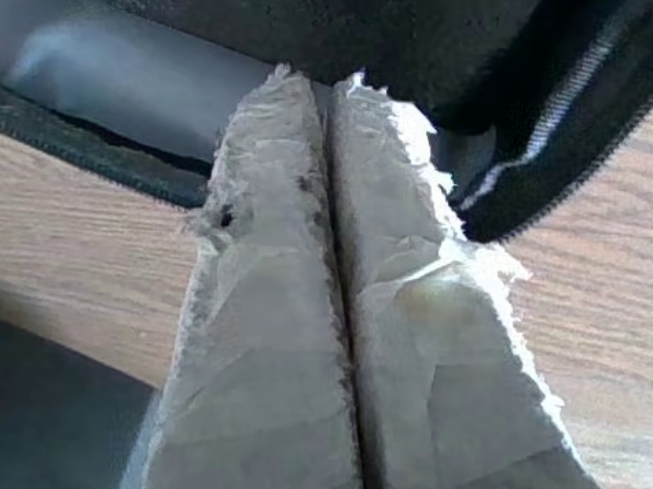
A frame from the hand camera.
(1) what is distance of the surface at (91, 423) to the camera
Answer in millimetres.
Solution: 510 mm
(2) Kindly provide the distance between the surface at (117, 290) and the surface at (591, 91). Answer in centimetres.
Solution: 42.8 cm
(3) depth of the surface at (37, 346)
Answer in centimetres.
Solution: 52.4 cm
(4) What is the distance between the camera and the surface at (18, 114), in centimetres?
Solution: 20.7 cm
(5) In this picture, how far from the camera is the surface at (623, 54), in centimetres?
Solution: 16.7 cm
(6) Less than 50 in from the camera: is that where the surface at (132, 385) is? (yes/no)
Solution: yes
